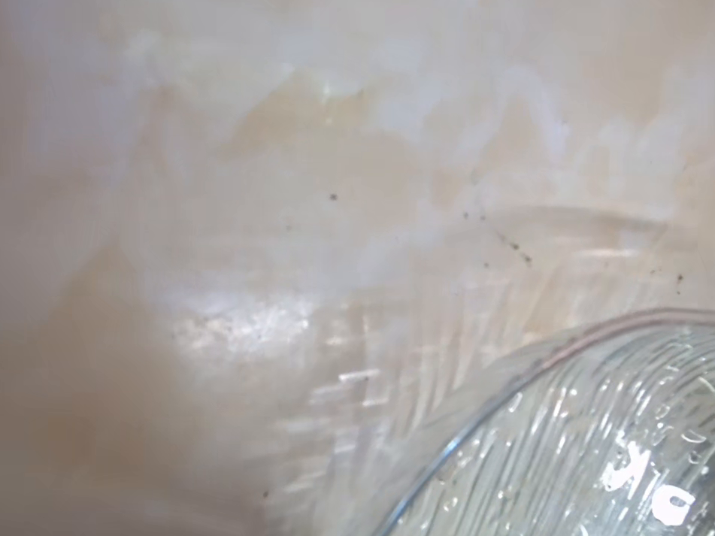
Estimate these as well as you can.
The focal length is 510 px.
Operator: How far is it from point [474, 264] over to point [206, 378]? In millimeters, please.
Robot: About 52 mm.
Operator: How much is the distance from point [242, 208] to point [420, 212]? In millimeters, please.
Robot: It comes to 31 mm.
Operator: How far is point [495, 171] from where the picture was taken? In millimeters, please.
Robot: 91 mm.
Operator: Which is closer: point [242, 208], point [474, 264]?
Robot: Point [242, 208], by the look of it.
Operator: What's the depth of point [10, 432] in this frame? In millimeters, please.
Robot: It's about 58 mm away.
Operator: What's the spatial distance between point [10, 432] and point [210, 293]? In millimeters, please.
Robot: Close to 30 mm.
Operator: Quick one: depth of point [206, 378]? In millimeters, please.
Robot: Depth: 71 mm.
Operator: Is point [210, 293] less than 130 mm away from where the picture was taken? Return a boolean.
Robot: true
